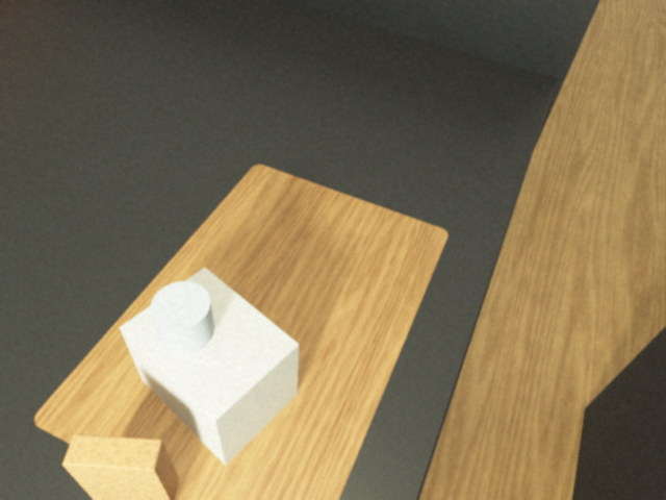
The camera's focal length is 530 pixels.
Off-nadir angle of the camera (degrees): 41
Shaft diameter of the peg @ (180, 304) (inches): 1.4
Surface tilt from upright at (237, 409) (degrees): 0
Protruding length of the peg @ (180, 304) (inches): 1.1
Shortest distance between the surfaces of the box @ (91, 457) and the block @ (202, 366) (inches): 1.0
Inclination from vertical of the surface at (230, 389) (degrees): 90
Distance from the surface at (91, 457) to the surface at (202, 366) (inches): 3.0
